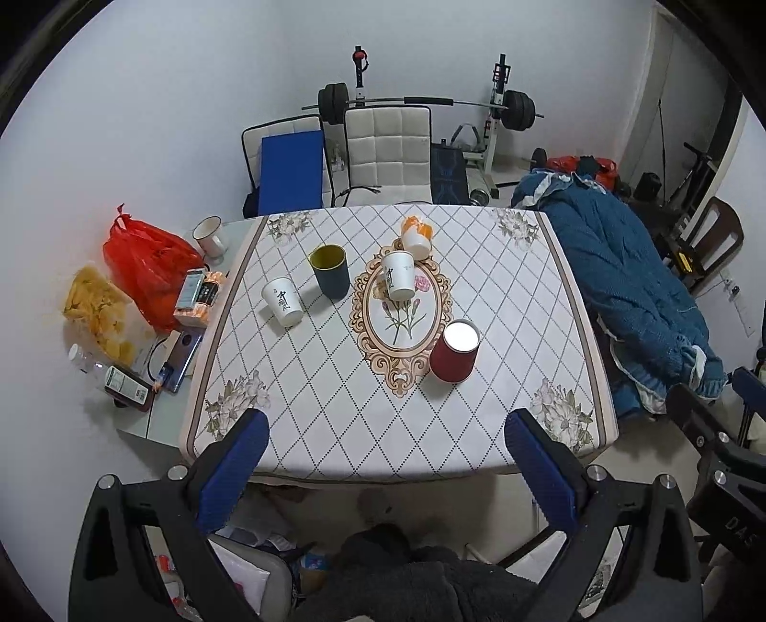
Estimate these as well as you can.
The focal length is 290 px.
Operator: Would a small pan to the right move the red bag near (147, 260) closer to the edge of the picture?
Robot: yes
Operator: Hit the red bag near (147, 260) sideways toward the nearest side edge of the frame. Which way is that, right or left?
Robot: left
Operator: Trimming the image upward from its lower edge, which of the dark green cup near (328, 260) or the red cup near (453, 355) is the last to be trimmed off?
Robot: the dark green cup
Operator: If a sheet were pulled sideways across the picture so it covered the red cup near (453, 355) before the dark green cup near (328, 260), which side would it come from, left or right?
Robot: right
